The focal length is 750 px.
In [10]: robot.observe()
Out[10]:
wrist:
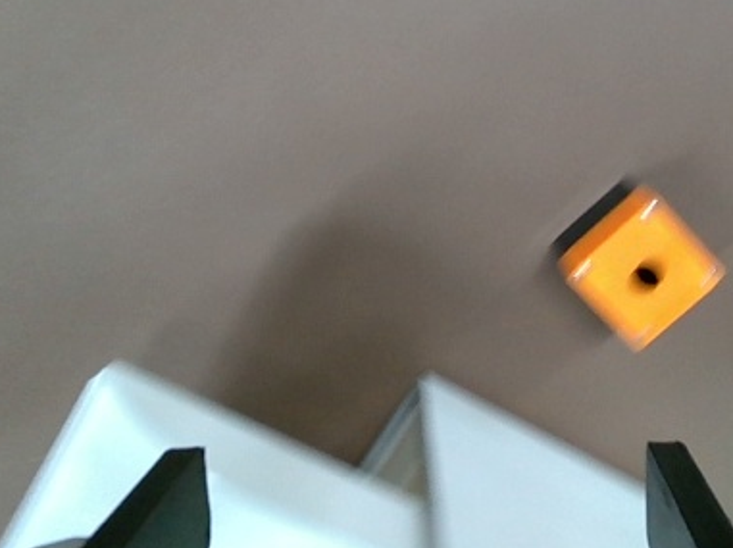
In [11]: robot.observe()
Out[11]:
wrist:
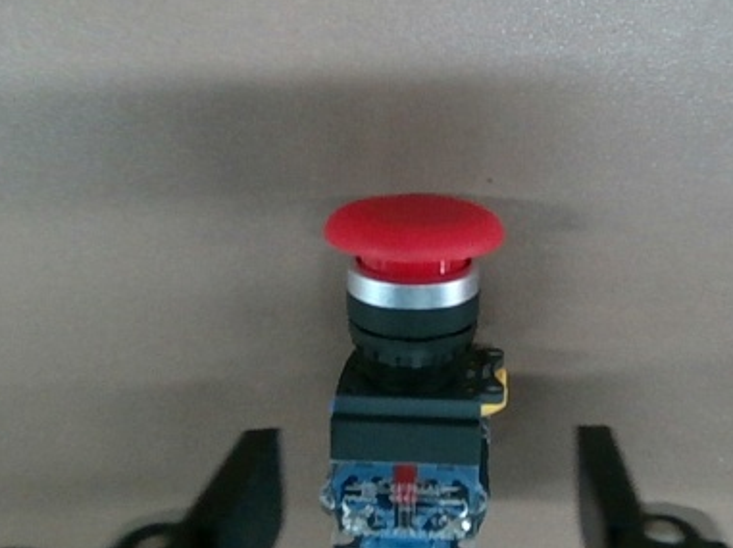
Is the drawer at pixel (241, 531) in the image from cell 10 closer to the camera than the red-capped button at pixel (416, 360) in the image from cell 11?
Nope.
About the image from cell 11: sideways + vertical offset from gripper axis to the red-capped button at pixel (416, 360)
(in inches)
Left: 0.1 inches, then up: 1.0 inches.
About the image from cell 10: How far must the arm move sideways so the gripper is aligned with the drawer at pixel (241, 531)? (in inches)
Left: 4.6 inches.
